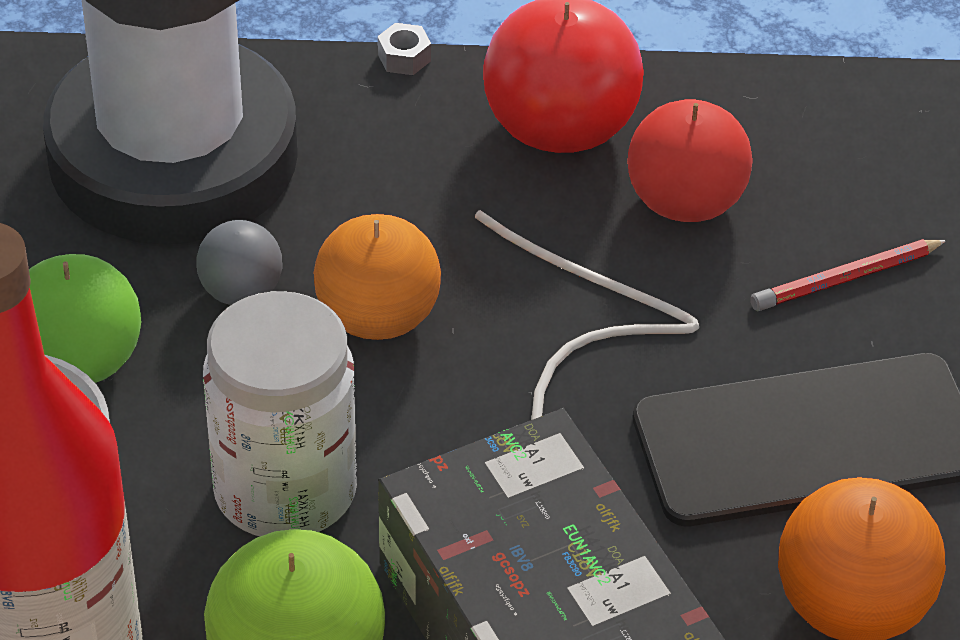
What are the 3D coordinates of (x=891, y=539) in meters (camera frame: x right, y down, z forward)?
(0.180, 0.096, 1.156)

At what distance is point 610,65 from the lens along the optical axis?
1.36 m

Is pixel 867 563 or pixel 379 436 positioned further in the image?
pixel 379 436

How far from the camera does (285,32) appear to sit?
266.0cm

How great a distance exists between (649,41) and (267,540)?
5.184 feet

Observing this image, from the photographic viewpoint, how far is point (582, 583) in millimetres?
1141

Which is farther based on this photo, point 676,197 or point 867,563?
point 676,197

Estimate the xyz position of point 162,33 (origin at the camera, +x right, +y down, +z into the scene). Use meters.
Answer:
(-0.154, -0.139, 1.284)

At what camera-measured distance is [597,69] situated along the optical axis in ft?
4.45

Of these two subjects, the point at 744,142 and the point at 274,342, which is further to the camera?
the point at 744,142

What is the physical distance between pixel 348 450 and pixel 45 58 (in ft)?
1.19

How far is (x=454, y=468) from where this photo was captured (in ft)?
3.88

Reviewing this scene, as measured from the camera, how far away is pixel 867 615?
1.16 meters

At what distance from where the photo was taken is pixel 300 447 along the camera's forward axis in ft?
3.87

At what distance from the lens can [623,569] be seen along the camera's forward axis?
3.760ft

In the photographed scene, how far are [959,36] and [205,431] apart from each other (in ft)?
5.14

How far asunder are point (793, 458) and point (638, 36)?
1.45m
